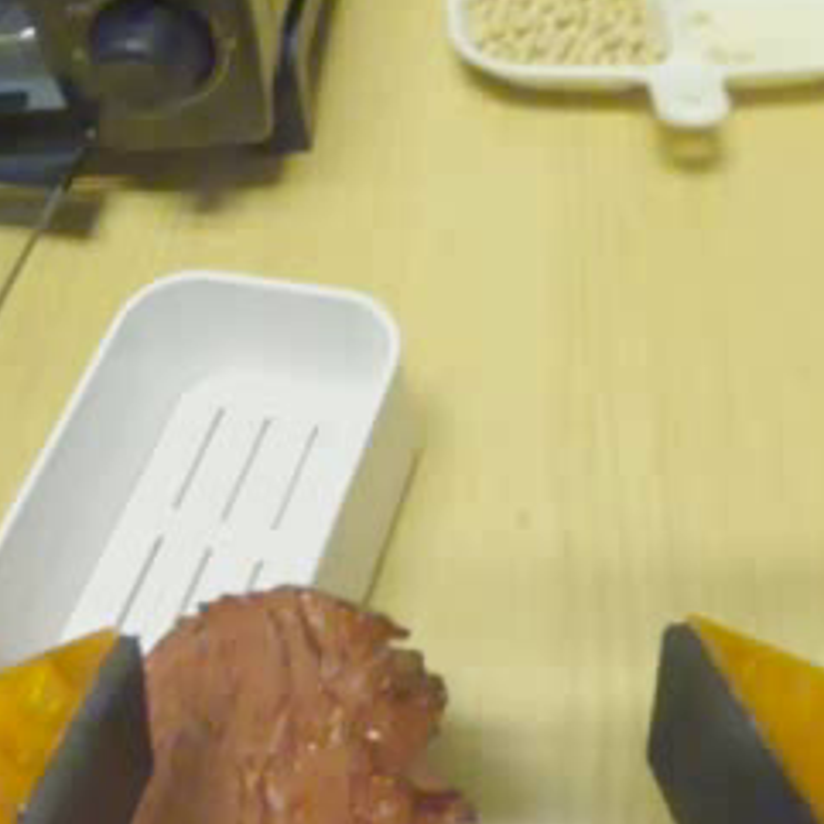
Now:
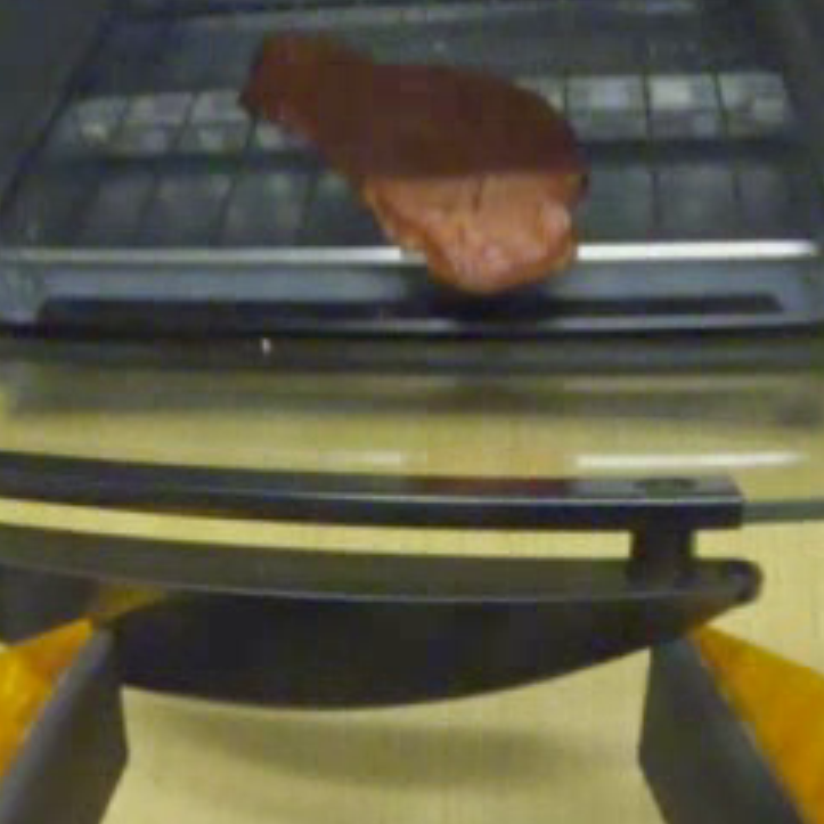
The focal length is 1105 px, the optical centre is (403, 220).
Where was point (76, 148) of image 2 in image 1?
out of view
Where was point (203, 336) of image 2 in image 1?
out of view
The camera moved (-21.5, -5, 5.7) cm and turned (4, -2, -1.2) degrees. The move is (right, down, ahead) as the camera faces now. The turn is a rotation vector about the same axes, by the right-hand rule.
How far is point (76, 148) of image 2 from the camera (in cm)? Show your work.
Same point in image 1: out of view, so can't triangulate
Depth by eye ≈ 36.4 cm
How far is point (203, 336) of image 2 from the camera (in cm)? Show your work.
Same point in image 1: out of view, so can't triangulate
Depth by eye ≈ 31.4 cm
